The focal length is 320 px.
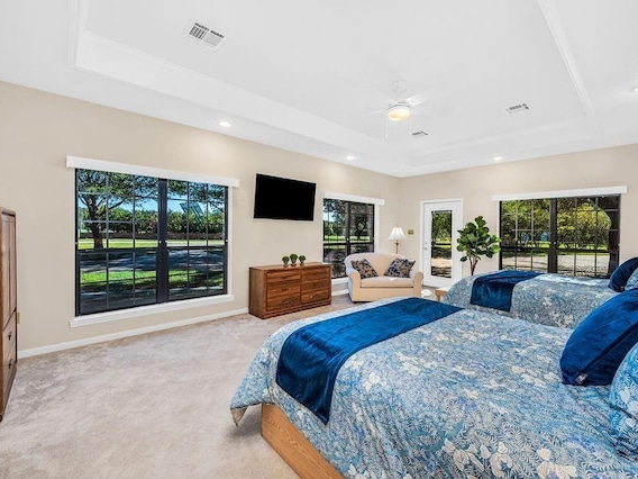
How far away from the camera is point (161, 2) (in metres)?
2.35

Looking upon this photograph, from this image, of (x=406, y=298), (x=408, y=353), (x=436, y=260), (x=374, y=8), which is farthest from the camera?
(x=436, y=260)

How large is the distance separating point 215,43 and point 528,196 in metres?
5.39

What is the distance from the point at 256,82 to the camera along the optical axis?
137 inches

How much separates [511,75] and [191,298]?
180 inches

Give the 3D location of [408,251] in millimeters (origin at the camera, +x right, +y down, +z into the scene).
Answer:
(2097, 276, 7279)

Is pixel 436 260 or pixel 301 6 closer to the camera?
pixel 301 6

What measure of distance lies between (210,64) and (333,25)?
4.42 ft

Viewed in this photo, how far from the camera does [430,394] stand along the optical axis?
1174 millimetres

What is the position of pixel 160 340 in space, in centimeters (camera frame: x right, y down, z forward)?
(-179, 114, 370)

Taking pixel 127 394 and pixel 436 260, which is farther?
pixel 436 260

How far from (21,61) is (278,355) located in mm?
3288

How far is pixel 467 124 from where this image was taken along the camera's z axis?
4468mm

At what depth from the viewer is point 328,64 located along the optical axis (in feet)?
9.96

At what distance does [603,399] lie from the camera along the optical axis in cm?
111

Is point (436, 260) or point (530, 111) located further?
point (436, 260)

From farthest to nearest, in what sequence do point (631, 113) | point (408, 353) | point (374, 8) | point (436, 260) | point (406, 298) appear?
point (436, 260) > point (631, 113) > point (406, 298) > point (374, 8) > point (408, 353)

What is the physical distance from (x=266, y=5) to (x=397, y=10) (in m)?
0.95

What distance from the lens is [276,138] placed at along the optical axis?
15.1 feet

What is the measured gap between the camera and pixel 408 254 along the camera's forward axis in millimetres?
7276

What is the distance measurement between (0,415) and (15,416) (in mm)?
79

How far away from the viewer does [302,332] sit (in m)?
1.83

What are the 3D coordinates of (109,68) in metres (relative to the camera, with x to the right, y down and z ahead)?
(-1.89, -1.55, 2.97)
